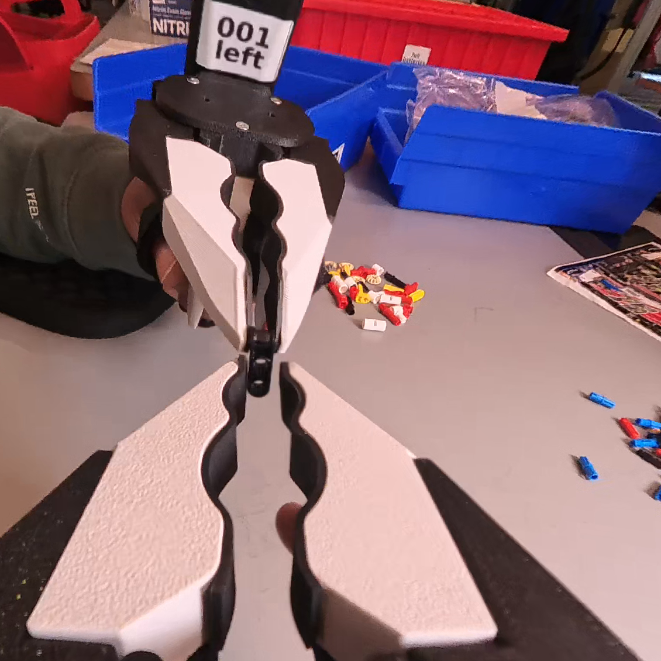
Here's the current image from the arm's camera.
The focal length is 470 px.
[request] From the viewpoint of this shot, is pixel (626,460) under 60 cm away? (yes/no)
[reply] Yes.
[request] From the viewpoint of this shot, is pixel (561,591) under 10 cm away? (yes/no)
[reply] Yes.
[request] From the viewpoint of this shot, is pixel (430,97) under 100 cm away? (yes/no)
[reply] Yes.
[request] From the viewpoint of this shot, is pixel (548,612) under 4 cm away? (yes/no)
[reply] No.
[request] From the viewpoint of this shot, is pixel (498,150) under 20 cm away? (yes/no)
[reply] No.
[request] From the viewpoint of this shot, is pixel (116,75) under 70 cm away? (yes/no)
[reply] Yes.
[request] Please tell me the depth of pixel (203,320) as seen from the camera. Reply in plain English.
[reply] It's 31.5 cm away.
